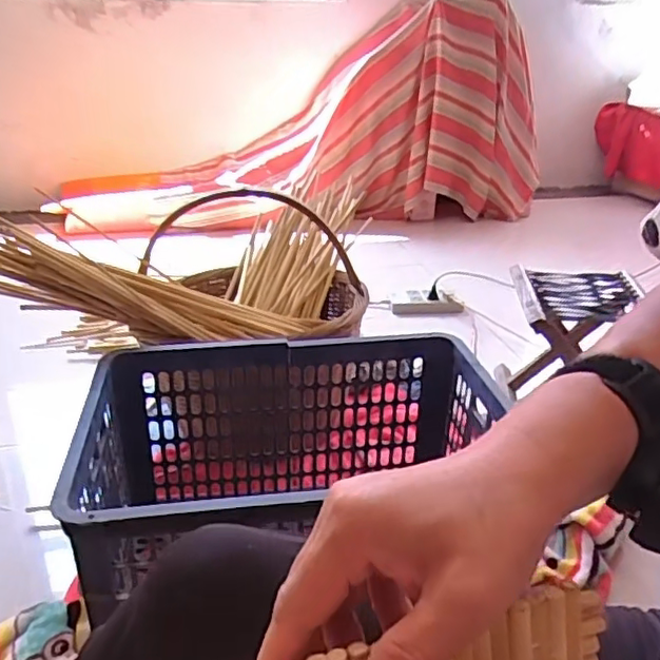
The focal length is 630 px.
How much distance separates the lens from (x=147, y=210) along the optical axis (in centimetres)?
206.3

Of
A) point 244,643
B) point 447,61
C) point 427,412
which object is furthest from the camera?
point 447,61

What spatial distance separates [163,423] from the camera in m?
0.888

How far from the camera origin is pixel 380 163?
7.609ft

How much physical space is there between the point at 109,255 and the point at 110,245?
0.057 meters

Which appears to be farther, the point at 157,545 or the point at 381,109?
the point at 381,109

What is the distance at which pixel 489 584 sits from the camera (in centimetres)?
22.0

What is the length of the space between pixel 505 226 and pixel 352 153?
63.3 centimetres

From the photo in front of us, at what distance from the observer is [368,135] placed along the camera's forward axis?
7.440ft

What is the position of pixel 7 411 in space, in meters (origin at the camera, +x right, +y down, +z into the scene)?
(-1.349, 0.342, 2.636)

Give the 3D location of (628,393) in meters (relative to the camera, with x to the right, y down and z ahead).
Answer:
(0.140, 0.030, 0.295)

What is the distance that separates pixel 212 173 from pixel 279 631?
214.7 centimetres

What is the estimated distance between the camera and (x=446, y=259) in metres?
2.025

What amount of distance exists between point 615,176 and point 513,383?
1733 millimetres

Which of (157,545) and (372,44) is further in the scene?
(372,44)

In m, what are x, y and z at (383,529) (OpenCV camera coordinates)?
(0.020, 0.074, 0.234)

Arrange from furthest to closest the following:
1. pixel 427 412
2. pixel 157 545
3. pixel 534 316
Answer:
pixel 534 316 → pixel 427 412 → pixel 157 545

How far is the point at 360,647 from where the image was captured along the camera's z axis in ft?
0.755

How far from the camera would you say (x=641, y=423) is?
294mm

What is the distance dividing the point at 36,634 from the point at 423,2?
85.45 inches

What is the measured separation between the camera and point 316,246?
124.5 cm

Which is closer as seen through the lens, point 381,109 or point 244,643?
point 244,643

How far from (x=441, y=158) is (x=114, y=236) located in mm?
1151
